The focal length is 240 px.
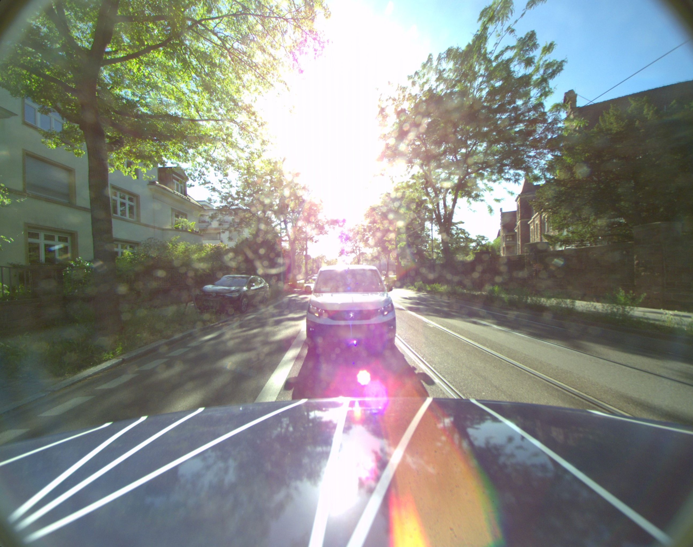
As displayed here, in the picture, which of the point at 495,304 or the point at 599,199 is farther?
the point at 599,199

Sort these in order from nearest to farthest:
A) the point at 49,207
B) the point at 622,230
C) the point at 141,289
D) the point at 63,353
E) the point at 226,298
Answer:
1. the point at 63,353
2. the point at 226,298
3. the point at 141,289
4. the point at 49,207
5. the point at 622,230

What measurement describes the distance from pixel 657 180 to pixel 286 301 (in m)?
17.8

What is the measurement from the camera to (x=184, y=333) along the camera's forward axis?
22.4 ft

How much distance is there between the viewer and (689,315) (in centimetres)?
711

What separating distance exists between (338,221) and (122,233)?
26.2 m

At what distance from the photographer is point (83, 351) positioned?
4916 millimetres

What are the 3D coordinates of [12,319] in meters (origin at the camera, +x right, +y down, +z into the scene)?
(-8.50, 1.09, 6.17)

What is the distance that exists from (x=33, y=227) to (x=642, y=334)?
70.7 feet

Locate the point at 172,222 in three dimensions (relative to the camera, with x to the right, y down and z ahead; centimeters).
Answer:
(-1439, -445, 2003)

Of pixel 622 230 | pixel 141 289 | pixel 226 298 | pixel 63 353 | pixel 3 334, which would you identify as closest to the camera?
pixel 63 353

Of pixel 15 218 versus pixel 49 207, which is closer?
pixel 15 218

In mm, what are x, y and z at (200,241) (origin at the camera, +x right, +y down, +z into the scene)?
(-13002, -3017, 21401)

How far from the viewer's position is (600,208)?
39.9 ft

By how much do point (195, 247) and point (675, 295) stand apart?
26693 millimetres

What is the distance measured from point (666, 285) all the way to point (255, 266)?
27944 millimetres

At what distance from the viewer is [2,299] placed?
6.43 m

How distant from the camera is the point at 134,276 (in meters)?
9.98

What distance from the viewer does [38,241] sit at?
1099cm

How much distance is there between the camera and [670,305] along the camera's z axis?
24.9 ft

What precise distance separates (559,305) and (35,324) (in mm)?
15684

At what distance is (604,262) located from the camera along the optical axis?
9402 mm

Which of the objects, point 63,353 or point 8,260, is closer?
point 63,353
